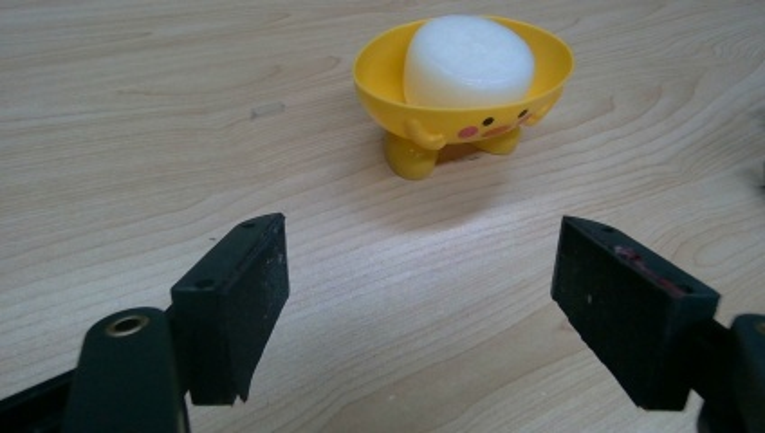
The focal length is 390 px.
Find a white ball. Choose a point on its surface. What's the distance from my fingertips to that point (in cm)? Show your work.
Where the fingertips would meet: at (418, 239), depth ≈ 11.2 cm
White ball: at (468, 67), depth ≈ 18.5 cm
Forward = object depth - fingertip depth = 18.5 - 11.2 = 7.3 cm
Right of the fingertips ≈ 3.1 cm
Down from the fingertips ≈ -7.7 cm
Straight-line distance = √(forward² + right² + down²) = √(7.3² + 3.1² + (-7.7)²) = 11.1 cm
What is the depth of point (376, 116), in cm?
19.3
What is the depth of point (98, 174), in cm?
20.1
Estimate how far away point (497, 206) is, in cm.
22.1
